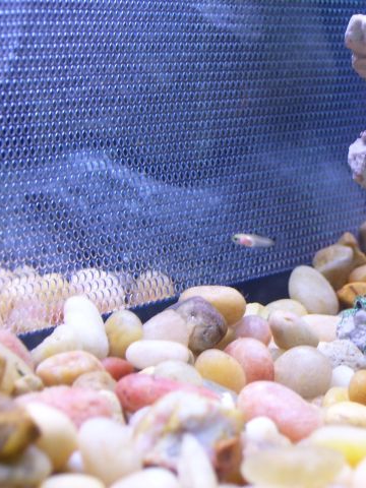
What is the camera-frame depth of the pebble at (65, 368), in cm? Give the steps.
Edges: (40, 379), (94, 355)
Actual size parallel to the image plane ~ 1.8 cm
Size in the image = sqrt((94 - 40)**2 + (379 - 355)**2) = 59 px
Focal length ~ 1310 px
Depth = focal length * actual size / size in the image = 1310 * 1.8 / 59 = 40.0 cm
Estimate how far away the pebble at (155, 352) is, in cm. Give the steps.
Edges: (125, 358), (190, 350)
Actual size parallel to the image plane ~ 2.1 cm
Size in the image = sqrt((190 - 125)**2 + (358 - 350)**2) = 65 px
Depth = focal length * actual size / size in the image = 1310 * 2.1 / 65 = 42.3 cm
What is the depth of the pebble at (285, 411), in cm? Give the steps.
Edges: (241, 389), (318, 427)
Actual size parallel to the image plane ~ 2.4 cm
Size in the image = sqrt((318 - 241)**2 + (427 - 389)**2) = 86 px
Depth = focal length * actual size / size in the image = 1310 * 2.4 / 86 = 36.6 cm
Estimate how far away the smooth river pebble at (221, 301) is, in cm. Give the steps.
Edges: (184, 290), (241, 318)
Actual size parallel to the image plane ~ 2.3 cm
Size in the image = sqrt((241 - 184)**2 + (318 - 290)**2) = 64 px
Depth = focal length * actual size / size in the image = 1310 * 2.3 / 64 = 47.1 cm
